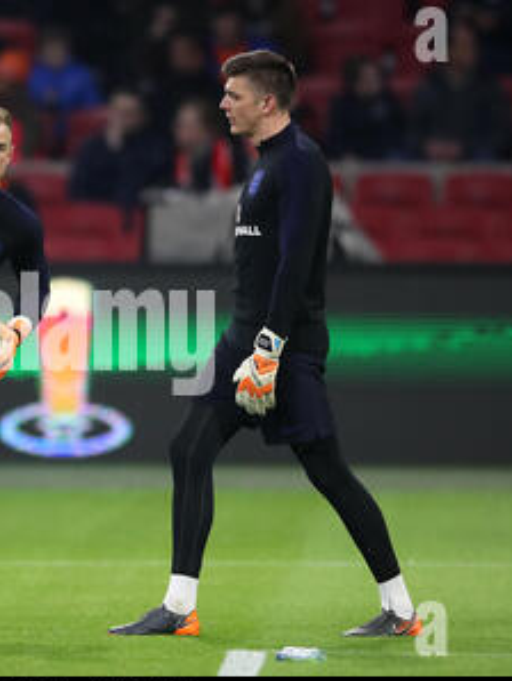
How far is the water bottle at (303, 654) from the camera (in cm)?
751.6
